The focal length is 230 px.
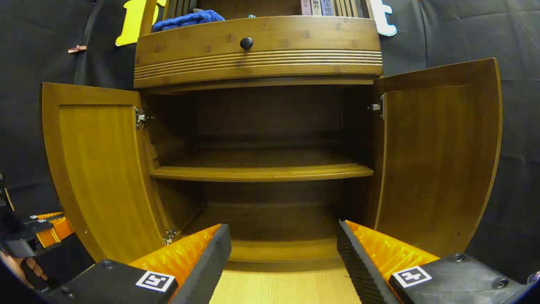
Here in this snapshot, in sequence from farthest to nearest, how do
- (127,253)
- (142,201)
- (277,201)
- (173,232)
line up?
(277,201) > (173,232) > (142,201) > (127,253)

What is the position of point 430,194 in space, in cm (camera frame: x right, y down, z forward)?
(25.8, 8.8, 28.6)

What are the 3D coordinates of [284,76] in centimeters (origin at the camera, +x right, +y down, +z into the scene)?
(3.0, -17.4, 42.5)

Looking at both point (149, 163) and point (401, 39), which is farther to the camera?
point (401, 39)

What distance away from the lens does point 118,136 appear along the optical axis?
1.232 ft

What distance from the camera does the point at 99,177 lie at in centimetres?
31.1

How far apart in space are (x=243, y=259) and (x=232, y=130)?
21.46 inches

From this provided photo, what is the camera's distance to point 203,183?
912 mm

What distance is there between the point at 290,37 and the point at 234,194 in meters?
0.739

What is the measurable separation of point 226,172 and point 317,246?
0.387m

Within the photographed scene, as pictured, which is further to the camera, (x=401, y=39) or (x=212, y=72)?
(x=401, y=39)

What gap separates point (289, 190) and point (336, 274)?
0.448 metres

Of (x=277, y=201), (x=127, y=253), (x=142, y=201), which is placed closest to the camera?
(x=127, y=253)

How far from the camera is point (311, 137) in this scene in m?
0.877

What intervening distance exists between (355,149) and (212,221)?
1.969 feet

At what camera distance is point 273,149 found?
0.793 meters

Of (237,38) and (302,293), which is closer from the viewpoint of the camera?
(237,38)

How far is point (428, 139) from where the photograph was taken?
288mm

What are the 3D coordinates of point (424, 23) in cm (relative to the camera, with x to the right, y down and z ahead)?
(99.4, -90.2, 92.7)

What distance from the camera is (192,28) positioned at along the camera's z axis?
0.397m

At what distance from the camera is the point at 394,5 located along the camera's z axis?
903mm

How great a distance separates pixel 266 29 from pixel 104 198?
1.644 ft

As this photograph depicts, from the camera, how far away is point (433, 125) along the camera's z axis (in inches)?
10.62
